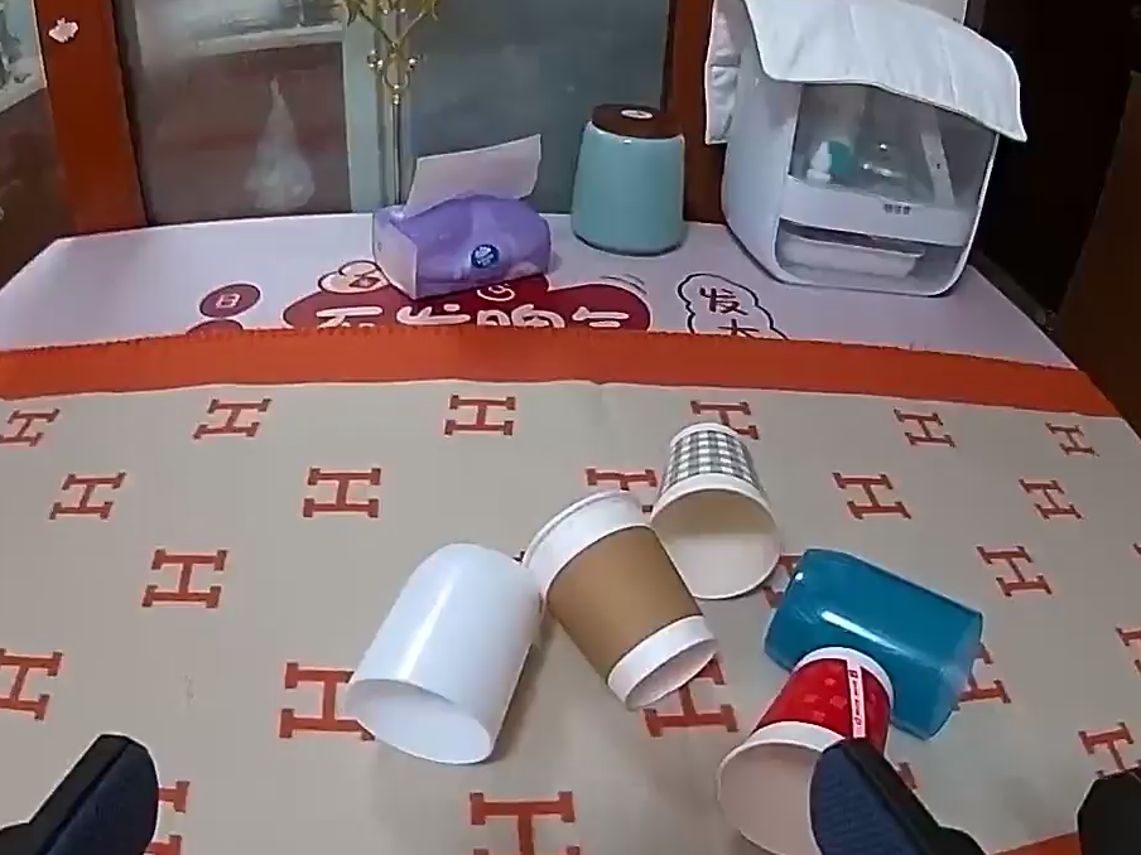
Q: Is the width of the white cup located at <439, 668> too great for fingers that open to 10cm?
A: no
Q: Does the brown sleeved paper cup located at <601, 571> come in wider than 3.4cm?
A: yes
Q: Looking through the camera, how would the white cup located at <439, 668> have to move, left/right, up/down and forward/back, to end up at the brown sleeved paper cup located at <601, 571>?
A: right by 7cm / up by 4cm / forward by 3cm
